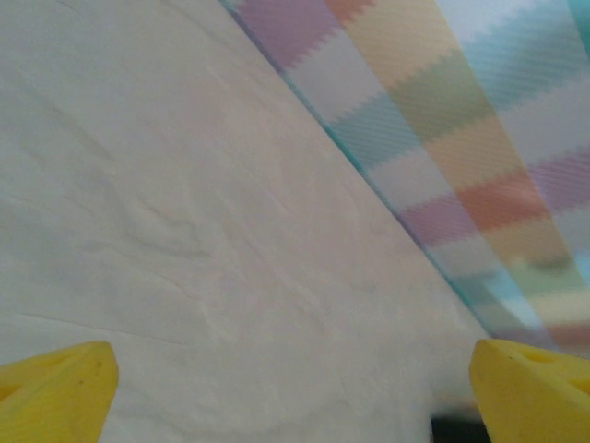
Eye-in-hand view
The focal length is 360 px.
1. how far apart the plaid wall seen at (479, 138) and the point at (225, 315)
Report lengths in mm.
Around 355 mm.
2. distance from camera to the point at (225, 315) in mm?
Around 280 mm.
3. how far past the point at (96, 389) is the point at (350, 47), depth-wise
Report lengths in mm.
Around 309 mm.
